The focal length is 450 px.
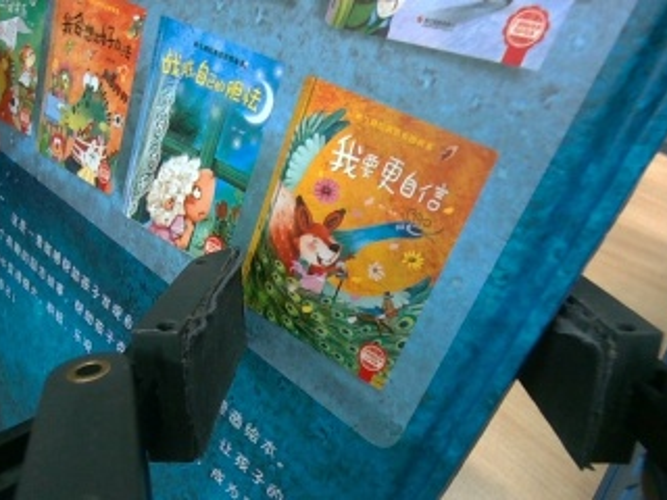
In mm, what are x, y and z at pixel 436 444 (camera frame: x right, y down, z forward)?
(18, 34, 79)

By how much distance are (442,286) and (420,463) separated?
0.033 metres

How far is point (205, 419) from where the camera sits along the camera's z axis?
0.072m

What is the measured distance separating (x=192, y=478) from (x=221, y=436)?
24mm

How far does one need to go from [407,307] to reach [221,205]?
5.9cm

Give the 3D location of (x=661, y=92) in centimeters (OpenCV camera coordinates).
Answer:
(4.3, -2.1, 5.9)

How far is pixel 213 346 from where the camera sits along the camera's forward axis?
0.075 meters

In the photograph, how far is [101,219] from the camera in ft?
0.455

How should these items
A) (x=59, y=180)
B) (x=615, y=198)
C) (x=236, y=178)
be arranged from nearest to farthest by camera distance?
1. (x=615, y=198)
2. (x=236, y=178)
3. (x=59, y=180)

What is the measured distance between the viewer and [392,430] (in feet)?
0.269

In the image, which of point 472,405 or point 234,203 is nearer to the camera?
point 472,405

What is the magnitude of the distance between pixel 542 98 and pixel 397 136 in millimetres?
31

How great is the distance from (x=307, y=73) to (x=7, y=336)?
0.542 feet

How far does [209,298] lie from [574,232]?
0.058 metres

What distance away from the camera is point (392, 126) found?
0.292ft

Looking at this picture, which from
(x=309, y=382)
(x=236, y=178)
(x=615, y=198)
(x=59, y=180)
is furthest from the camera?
(x=59, y=180)

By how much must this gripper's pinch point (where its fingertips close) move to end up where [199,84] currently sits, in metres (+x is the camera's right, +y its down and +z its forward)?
(-0.043, -0.049, 0.002)

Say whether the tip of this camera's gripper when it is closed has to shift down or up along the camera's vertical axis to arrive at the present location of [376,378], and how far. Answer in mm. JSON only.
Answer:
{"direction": "down", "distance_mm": 17}

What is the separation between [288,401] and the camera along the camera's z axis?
0.307ft

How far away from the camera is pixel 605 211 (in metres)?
0.064

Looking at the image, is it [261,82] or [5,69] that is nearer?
[261,82]

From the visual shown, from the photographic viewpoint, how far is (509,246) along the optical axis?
0.070 m

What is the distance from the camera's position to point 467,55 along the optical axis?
81 mm

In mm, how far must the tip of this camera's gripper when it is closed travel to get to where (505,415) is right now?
170

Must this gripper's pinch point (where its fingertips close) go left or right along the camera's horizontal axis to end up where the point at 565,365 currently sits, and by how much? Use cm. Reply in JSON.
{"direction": "right", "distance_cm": 2.8}

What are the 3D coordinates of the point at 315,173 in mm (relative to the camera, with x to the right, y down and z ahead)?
(-4, -17, 100)

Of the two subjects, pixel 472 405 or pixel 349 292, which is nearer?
pixel 472 405
